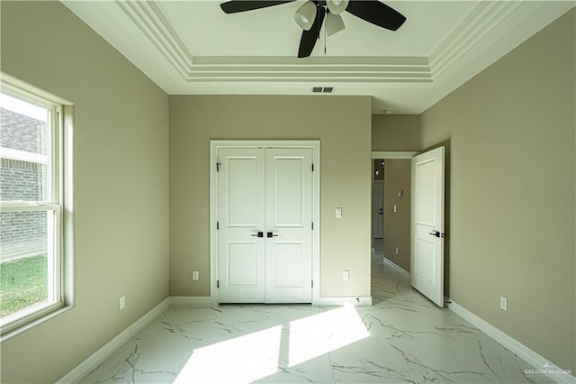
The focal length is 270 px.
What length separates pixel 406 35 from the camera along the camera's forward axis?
2.55m

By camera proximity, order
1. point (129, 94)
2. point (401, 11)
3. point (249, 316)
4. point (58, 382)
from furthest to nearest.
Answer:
1. point (249, 316)
2. point (129, 94)
3. point (401, 11)
4. point (58, 382)

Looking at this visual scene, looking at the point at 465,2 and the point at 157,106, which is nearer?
the point at 465,2

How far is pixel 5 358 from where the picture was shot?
58.9 inches

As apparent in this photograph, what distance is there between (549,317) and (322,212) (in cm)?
220

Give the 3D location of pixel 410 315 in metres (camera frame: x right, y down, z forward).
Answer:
(1.46, 1.46, 3.16)

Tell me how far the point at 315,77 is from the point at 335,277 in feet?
7.98

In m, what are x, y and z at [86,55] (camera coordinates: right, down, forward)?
(-1.57, -1.07, 2.08)

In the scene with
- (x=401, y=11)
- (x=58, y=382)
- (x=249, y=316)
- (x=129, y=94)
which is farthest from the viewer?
(x=249, y=316)

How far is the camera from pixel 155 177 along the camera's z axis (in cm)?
310

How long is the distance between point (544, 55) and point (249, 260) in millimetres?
3455

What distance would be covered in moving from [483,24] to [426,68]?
2.66 feet

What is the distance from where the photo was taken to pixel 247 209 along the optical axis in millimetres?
3434

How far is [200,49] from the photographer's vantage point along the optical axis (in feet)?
9.18

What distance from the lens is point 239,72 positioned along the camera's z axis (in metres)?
3.02

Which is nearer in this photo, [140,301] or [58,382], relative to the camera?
[58,382]

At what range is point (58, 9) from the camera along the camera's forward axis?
1.80 meters

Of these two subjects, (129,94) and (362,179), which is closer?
(129,94)

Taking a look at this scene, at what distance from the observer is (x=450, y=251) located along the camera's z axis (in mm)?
3346

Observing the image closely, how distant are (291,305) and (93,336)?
208cm

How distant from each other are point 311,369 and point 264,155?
233cm

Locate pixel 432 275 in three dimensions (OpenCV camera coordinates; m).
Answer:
(1.90, 1.09, 3.49)

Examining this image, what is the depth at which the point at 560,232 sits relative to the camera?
198cm
